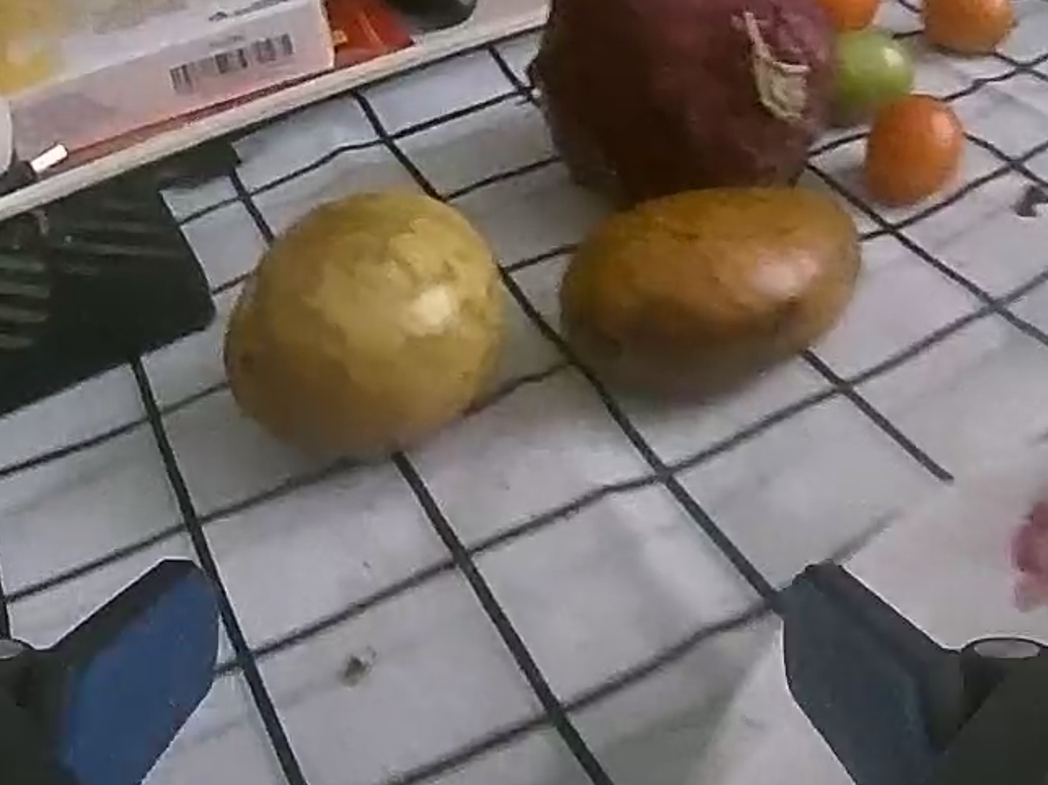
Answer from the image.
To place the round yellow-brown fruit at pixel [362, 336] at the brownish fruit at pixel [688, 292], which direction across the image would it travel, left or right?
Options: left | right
right
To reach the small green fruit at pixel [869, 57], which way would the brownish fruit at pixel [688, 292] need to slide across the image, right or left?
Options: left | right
right
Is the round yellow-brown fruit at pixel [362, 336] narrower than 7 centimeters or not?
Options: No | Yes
Yes
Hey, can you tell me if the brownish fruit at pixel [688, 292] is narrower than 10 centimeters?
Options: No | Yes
Yes
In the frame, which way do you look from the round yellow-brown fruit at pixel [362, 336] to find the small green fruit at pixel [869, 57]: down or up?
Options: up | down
up
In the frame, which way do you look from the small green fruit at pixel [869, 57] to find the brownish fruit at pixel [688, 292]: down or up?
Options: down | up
down
